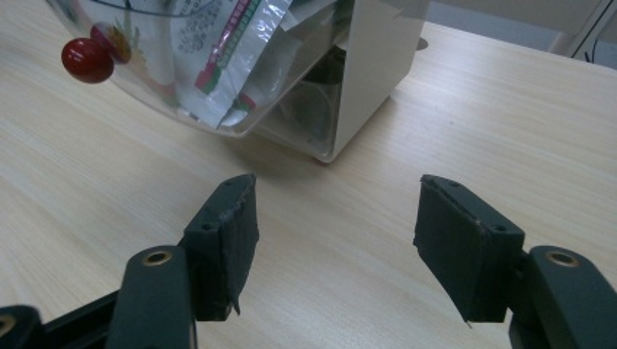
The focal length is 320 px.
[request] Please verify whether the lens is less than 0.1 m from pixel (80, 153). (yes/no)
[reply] no
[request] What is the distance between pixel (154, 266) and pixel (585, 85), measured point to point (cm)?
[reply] 46.8 cm
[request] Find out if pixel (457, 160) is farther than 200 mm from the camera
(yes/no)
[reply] yes
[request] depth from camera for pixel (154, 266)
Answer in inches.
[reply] 2.4 in
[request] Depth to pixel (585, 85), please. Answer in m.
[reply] 0.356 m
